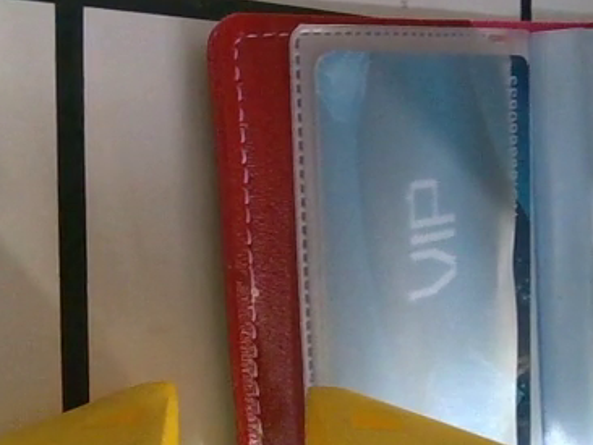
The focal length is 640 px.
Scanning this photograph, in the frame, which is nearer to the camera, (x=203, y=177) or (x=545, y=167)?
(x=203, y=177)

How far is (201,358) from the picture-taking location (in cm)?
10.0

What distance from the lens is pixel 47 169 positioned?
0.272ft

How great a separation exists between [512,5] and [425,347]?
0.075 m

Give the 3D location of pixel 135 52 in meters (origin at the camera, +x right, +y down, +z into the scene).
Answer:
(-0.023, -0.024, 0.089)

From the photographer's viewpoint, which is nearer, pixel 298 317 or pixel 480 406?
pixel 298 317

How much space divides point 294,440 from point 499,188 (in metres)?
0.059

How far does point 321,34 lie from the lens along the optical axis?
9.6 centimetres

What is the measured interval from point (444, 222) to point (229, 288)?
0.041 meters

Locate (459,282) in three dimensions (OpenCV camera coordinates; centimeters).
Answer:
(2.8, 1.0, 11.7)

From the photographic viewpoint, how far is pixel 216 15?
9.6 centimetres

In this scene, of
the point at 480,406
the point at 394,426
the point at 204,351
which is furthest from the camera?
the point at 480,406

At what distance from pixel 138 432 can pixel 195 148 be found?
4.2 centimetres

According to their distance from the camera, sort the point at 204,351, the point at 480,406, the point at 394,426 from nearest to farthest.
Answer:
the point at 394,426 → the point at 204,351 → the point at 480,406

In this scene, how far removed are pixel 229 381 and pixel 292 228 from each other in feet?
0.090

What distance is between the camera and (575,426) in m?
0.144

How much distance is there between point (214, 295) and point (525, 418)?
0.073 metres

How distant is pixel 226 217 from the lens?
0.093 meters

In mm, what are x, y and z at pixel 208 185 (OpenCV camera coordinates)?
(-14, -6, 98)

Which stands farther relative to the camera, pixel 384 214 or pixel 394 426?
pixel 384 214

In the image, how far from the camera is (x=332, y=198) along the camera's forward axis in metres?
0.100

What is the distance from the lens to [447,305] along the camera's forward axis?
0.116 metres

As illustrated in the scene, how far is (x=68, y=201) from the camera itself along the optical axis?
85 mm
